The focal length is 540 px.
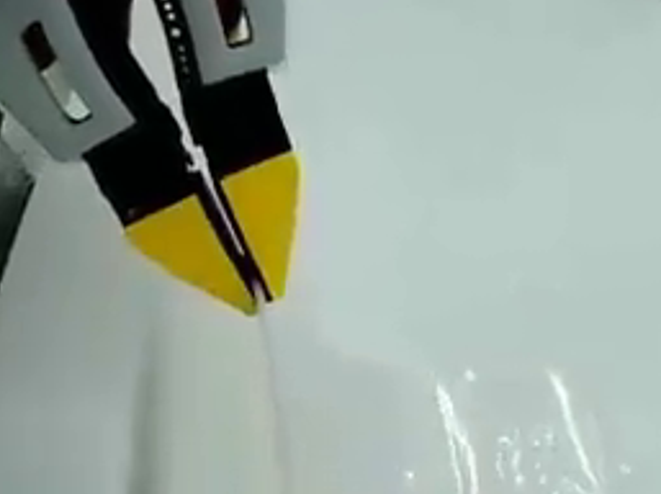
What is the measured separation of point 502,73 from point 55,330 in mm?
413

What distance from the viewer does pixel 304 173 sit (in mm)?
289

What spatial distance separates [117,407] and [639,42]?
2.958 ft

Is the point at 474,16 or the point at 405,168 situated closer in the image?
the point at 405,168

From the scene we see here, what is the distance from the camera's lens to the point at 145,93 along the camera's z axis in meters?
0.135

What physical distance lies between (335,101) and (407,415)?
201 millimetres

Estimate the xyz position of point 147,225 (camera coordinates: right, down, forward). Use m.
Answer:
(-0.052, -0.006, 0.149)

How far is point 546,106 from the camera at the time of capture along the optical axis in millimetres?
443

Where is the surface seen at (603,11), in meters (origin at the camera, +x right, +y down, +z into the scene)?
(0.455, -0.386, 0.752)

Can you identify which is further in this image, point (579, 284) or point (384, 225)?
point (579, 284)

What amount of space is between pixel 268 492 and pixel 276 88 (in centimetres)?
23.5

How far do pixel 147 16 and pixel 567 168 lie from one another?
32.8 cm

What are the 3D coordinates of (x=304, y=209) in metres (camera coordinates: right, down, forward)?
(-0.013, -0.019, 0.274)

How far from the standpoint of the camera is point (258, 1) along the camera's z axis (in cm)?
12.2

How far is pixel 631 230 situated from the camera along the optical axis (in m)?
0.380

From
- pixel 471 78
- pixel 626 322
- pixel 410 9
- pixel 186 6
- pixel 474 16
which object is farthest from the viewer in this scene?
pixel 474 16

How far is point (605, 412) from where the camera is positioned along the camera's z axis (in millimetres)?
266

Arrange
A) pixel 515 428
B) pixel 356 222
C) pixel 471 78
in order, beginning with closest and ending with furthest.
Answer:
pixel 515 428 → pixel 356 222 → pixel 471 78

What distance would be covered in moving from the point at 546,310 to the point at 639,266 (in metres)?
0.125

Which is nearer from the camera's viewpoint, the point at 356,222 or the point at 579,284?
the point at 356,222

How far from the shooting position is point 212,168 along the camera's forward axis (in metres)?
0.145

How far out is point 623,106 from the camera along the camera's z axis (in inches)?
20.69

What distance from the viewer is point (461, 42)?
457 mm
